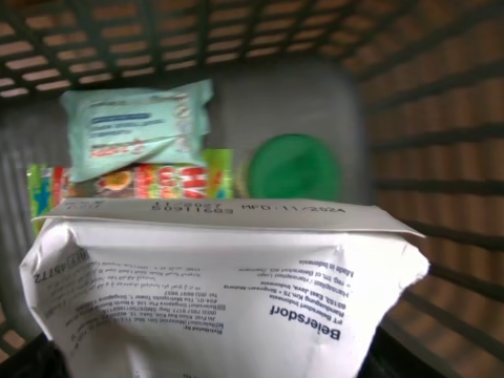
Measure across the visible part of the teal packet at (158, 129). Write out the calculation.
Physical span ~ 11.8 cm
Endpoints: (68, 137), (208, 125)
Span in the image = sqrt((208 - 68)**2 + (137 - 125)**2) = 141 px
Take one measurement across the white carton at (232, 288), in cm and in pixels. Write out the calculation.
Physical span ~ 7.4 cm
Endpoints: (24, 288), (404, 288)
Span in the image = 404 - 24 = 380 px
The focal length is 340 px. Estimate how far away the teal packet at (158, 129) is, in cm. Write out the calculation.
Depth = focal length * physical span / span in the image = 340 * 11.8 / 141 = 28.5 cm
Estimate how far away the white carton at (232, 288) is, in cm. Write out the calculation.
Depth = focal length * physical span / span in the image = 340 * 7.4 / 380 = 6.6 cm
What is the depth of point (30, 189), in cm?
29.4
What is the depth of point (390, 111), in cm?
27.9
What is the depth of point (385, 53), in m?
0.262
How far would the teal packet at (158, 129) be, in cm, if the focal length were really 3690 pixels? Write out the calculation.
Depth = focal length * physical span / span in the image = 3690 * 11.8 / 141 = 308.8 cm
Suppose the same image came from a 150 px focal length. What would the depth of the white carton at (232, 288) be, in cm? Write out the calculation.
Depth = focal length * physical span / span in the image = 150 * 7.4 / 380 = 2.9 cm
